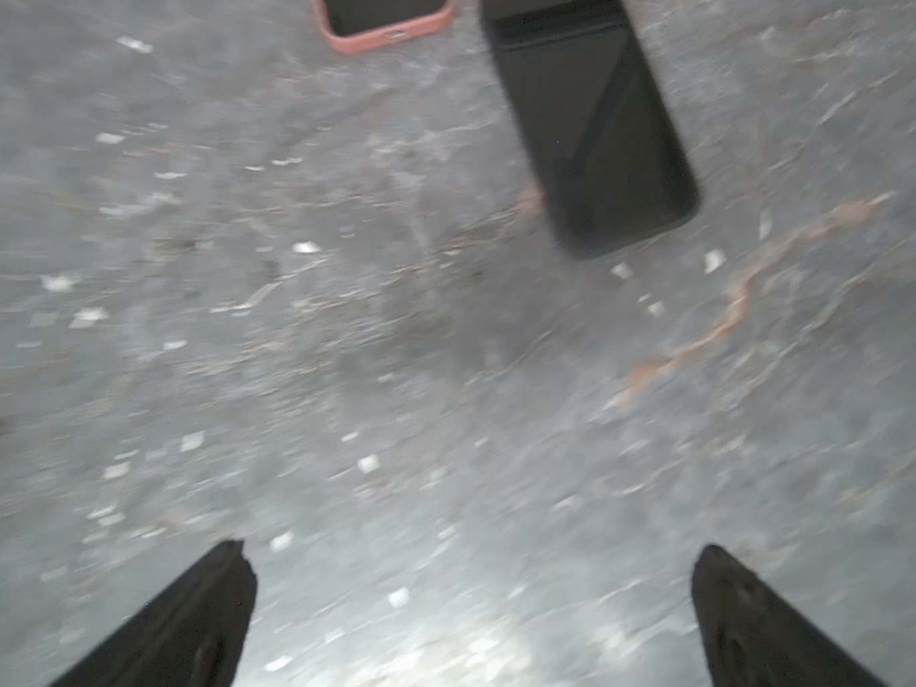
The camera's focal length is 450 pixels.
> gripper pushed 21 cm where it points... still short of the dark phone case at pixel (586,250)? (Y/N)
N
> Advance the TCP 49 cm along its approach direction: would it remain short of the pink case at pixel (429,24)? (Y/N)
N
> Compared with the jaws, is the dark phone case at pixel (586,250) on the left or the right? Tell me briefly.
Easy: right.
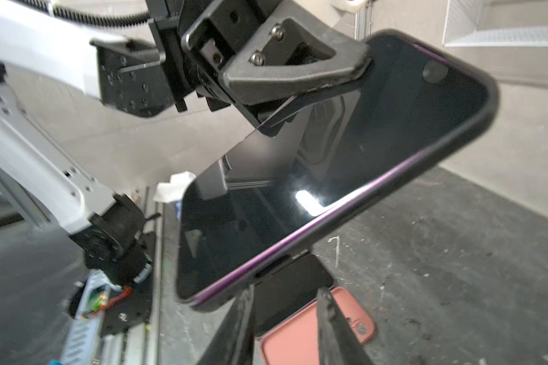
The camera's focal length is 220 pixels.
> Advance the TCP 4 cm along its approach direction: would it remain short of the black phone at pixel (358,136)? (Y/N)
N
> Compared with the jaws, is the black phone at pixel (358,136) on the left or the right? Tell me briefly.
Easy: right.
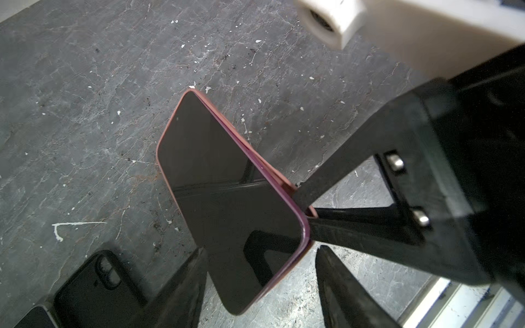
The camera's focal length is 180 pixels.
> Advance the TCP 5.4 cm along its approach direction: would it remain short of the pink phone case at pixel (279,182)? (Y/N)
N
> Compared with the jaws, is the pink phone case at pixel (279,182) on the left or the right? Tell me briefly.
Easy: right.
